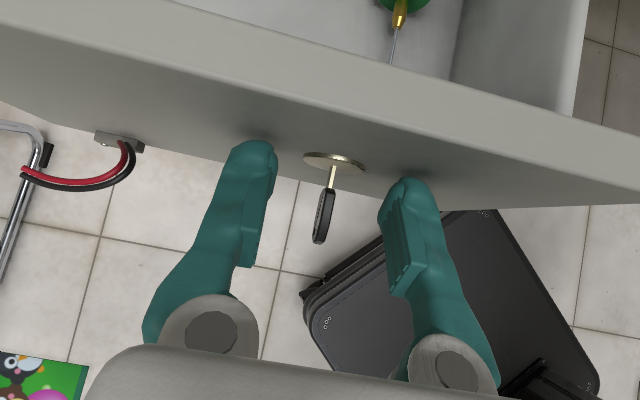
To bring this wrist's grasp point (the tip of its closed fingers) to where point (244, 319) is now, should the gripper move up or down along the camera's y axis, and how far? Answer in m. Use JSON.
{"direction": "down", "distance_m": 0.029}

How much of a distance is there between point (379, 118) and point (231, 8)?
0.546 ft

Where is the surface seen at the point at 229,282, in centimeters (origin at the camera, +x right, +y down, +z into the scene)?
(-2.1, 1.9, 7.7)

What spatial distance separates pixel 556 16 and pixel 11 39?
17.8cm

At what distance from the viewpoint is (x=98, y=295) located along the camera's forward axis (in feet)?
2.36

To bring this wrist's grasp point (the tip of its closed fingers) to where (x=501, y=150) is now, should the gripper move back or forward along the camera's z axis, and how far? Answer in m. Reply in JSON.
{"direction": "back", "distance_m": 0.041}

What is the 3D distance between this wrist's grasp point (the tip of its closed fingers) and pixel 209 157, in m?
0.10

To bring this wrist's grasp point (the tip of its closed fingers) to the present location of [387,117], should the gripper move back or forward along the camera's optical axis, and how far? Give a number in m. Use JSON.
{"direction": "back", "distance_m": 0.045}

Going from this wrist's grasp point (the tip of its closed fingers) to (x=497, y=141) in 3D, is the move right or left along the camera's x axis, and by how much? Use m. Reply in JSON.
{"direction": "right", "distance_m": 0.040}

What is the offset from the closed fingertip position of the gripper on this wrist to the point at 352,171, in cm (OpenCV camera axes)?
(0.9, -0.6, 1.0)

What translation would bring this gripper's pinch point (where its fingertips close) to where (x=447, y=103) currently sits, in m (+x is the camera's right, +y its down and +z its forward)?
(0.027, -0.018, -0.043)

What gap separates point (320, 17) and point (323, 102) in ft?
0.52

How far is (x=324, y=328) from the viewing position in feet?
1.79

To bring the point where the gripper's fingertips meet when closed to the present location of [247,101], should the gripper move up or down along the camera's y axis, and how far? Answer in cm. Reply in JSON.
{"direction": "up", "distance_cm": 1.9}

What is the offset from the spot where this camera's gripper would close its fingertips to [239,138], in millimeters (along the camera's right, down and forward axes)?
(-34, -18, 3)

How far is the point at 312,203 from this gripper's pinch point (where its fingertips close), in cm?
67.9

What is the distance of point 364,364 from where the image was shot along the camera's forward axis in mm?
553

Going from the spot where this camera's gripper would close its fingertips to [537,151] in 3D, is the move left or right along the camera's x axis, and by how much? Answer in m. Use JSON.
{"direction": "right", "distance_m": 0.051}

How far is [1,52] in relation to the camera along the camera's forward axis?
3.32 inches

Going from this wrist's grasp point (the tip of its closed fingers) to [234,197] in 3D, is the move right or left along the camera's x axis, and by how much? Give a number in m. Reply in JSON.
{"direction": "left", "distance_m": 0.028}
